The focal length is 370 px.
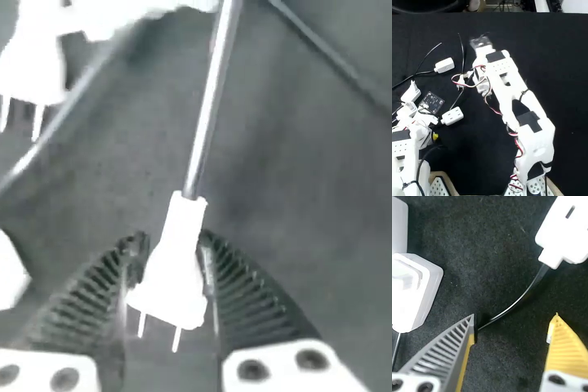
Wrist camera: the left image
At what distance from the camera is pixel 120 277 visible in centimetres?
10.2

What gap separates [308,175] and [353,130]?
0.02 meters

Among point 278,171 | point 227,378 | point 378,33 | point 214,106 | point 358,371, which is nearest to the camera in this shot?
point 227,378

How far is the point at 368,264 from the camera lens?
0.16 meters

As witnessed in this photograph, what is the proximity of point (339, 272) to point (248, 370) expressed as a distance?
0.340ft

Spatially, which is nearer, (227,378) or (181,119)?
(227,378)

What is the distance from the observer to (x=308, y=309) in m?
0.17

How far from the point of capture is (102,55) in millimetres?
131

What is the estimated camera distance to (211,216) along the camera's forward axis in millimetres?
156

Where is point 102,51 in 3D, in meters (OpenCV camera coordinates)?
(-0.033, -0.051, 0.129)

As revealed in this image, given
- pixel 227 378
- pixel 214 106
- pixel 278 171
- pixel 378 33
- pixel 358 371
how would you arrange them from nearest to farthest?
pixel 227 378
pixel 214 106
pixel 378 33
pixel 278 171
pixel 358 371

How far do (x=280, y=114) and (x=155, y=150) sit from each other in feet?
0.16

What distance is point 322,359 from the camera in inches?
3.04

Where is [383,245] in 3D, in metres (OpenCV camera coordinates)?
(0.079, 0.021, 0.160)

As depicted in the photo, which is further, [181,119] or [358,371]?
[358,371]

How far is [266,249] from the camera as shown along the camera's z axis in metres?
0.16

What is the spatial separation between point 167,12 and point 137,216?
0.08 metres

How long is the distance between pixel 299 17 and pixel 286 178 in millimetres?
58

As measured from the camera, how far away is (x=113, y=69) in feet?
0.44

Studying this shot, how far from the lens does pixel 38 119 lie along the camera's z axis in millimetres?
140

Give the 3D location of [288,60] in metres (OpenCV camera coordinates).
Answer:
(0.032, -0.048, 0.130)

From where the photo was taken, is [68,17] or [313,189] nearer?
[68,17]

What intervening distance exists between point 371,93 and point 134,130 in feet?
0.29
